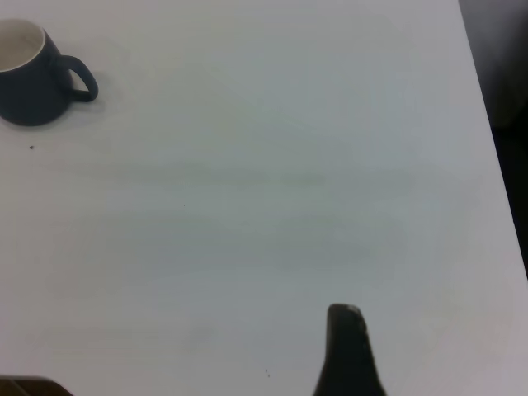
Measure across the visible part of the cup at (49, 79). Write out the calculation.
Real span ≈ 9.5 cm
Opposite edges: (49, 36), (49, 121)
Span in the image = 121 - 36 = 85 px
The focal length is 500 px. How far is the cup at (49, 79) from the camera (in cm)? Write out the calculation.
Distance from the camera = focal length * real span / span in the image = 500 * 9.5 / 85 = 55.9 cm
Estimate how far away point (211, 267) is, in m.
0.487
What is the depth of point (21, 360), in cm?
44.7
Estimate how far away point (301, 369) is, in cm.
44.4
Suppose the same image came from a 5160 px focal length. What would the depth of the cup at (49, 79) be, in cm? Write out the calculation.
Distance from the camera = focal length * real span / span in the image = 5160 * 9.5 / 85 = 576.7 cm
